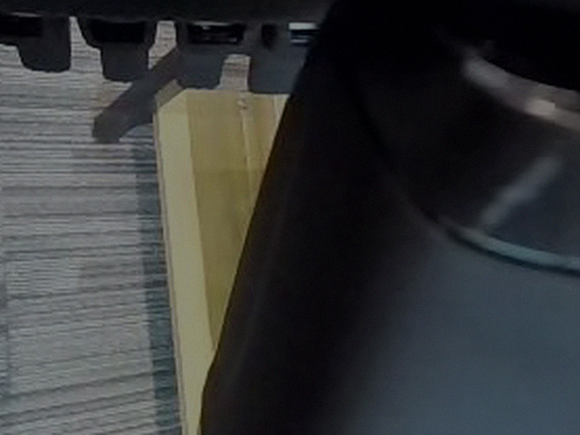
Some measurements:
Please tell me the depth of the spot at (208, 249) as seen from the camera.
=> 53.5 centimeters.
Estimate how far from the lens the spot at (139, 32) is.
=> 9.9 centimeters.
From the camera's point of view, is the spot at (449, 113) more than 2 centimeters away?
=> Yes.
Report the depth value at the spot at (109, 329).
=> 58.7 centimeters.
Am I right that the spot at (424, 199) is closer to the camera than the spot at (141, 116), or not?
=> Yes.
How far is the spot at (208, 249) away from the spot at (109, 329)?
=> 13.9 centimeters.
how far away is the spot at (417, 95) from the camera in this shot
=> 4.5 centimeters.
